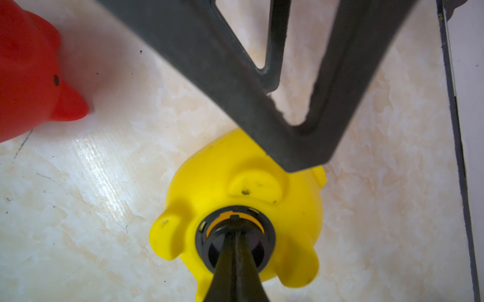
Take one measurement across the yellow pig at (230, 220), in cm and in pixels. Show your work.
Actual span ~ 9.5 cm
Edges: (167, 192), (318, 261)
Span in the image = sqrt((318 - 167)**2 + (261 - 192)**2) = 166 px
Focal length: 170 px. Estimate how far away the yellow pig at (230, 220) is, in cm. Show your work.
Distance from the camera = focal length * actual span / span in the image = 170 * 9.5 / 166 = 9.7 cm
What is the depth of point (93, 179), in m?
0.168
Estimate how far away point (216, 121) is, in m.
0.182
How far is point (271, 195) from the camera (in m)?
0.087
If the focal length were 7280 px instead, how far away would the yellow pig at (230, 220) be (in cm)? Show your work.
Distance from the camera = focal length * actual span / span in the image = 7280 * 9.5 / 166 = 416.6 cm
